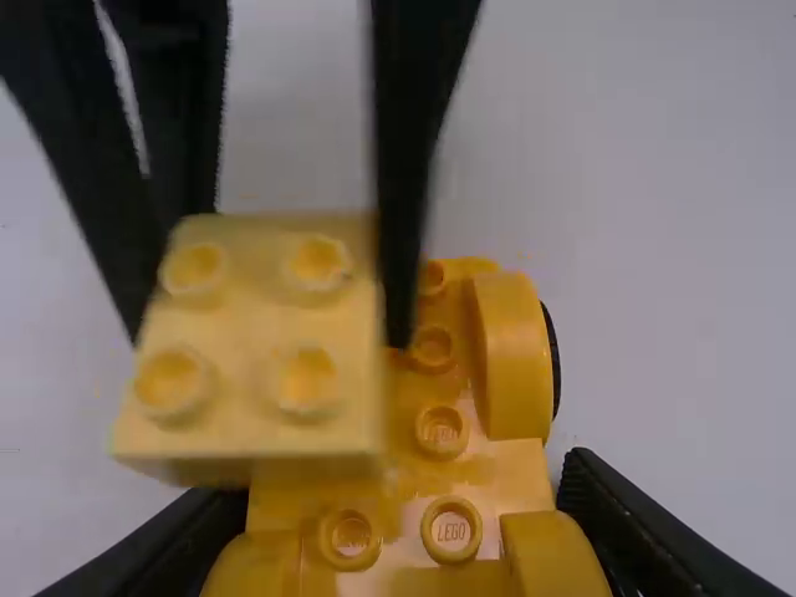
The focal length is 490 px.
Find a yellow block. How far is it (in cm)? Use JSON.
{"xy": [258, 360], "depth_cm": 6.3}
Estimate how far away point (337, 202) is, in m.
0.145
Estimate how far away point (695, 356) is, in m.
0.117
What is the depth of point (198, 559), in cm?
6.4
